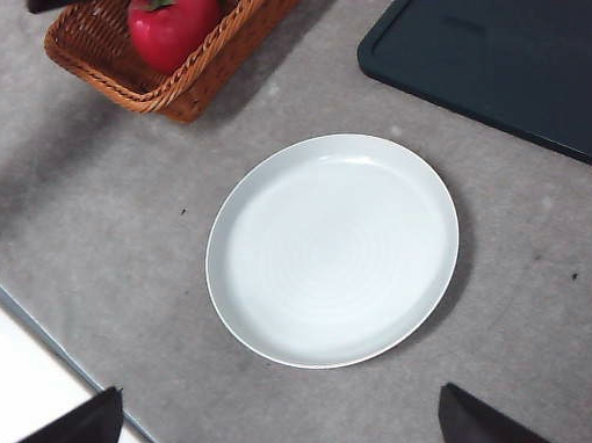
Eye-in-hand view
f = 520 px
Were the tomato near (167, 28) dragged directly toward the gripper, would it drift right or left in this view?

right

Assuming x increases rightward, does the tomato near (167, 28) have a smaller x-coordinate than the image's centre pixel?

yes

